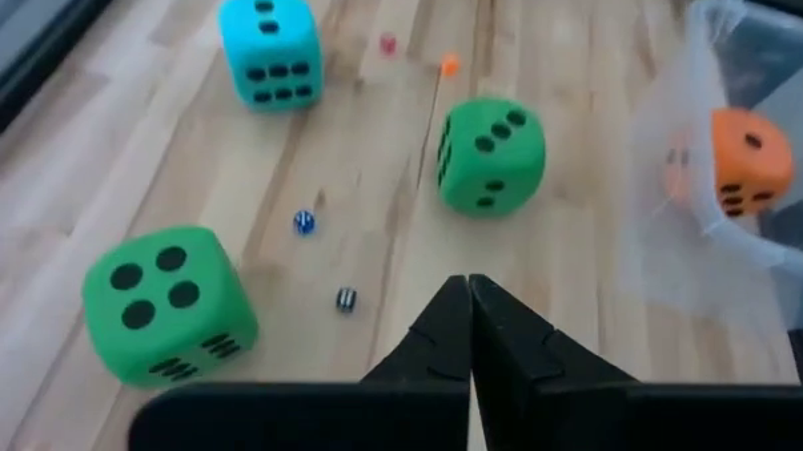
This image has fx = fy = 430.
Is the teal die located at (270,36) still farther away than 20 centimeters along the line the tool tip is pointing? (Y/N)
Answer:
Y
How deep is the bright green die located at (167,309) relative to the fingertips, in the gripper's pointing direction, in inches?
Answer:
4.6 inches
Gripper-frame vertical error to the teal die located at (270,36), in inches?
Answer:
2.9 inches up
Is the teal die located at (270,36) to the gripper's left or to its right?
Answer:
left
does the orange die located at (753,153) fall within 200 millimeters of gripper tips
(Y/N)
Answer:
N
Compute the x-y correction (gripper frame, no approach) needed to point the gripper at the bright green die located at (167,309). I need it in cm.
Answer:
16.3 centimeters to the left, then 8.1 centimeters down
